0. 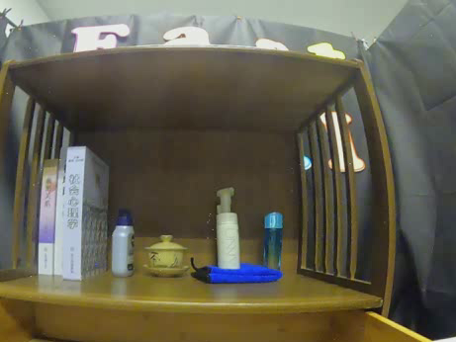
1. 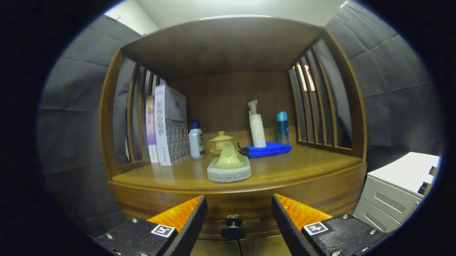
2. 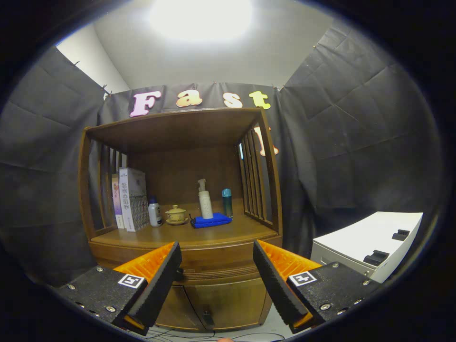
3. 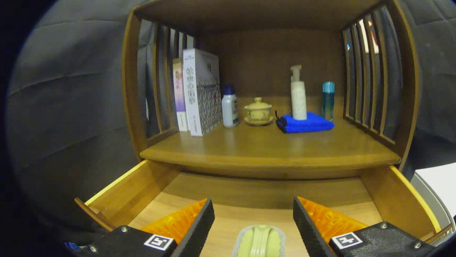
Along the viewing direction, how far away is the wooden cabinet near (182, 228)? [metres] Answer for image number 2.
Approximately 0.489 m.
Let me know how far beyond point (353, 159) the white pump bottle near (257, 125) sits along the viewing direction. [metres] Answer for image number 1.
Approximately 0.266 m.
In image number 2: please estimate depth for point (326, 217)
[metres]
Approximately 0.869 m.
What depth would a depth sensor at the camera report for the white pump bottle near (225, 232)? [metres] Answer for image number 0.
Approximately 0.618 m.
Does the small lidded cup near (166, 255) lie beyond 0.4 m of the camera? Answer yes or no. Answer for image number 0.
Yes.
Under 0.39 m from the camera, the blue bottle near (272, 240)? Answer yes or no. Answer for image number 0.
No.
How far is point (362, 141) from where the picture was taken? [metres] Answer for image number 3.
Approximately 0.287 m.
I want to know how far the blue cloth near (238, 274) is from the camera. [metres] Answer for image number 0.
Approximately 0.515 m.
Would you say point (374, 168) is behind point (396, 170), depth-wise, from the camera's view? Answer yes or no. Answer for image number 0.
No.
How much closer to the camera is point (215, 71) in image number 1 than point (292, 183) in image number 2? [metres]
0.701 m.
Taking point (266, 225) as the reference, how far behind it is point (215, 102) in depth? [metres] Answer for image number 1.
Approximately 0.382 m.
